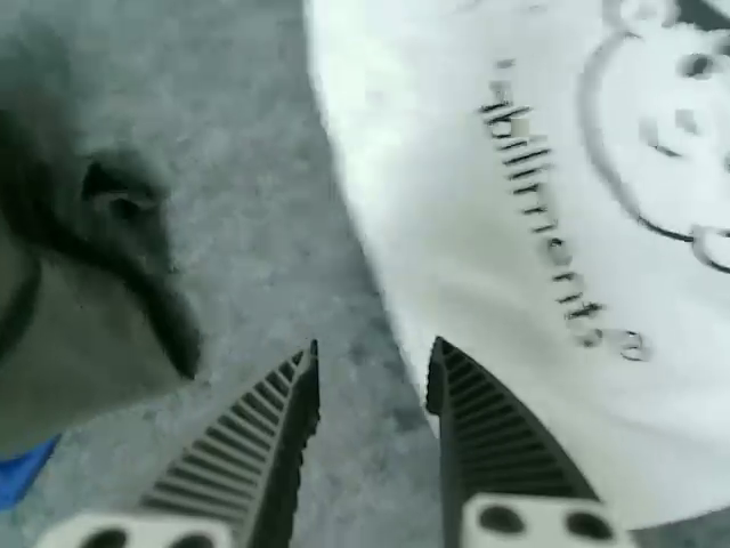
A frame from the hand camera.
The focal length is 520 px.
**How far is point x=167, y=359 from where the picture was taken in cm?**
From the viewpoint of this photo, point x=167, y=359 is 19.5 centimeters away.

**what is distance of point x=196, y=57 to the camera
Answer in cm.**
The range from the camera to point x=196, y=57 is 20.7 centimeters.

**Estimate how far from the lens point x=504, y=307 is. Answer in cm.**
The distance from the camera to point x=504, y=307 comes out to 19.7 centimeters.

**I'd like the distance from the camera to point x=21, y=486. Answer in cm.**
From the viewpoint of this photo, point x=21, y=486 is 20.6 centimeters away.

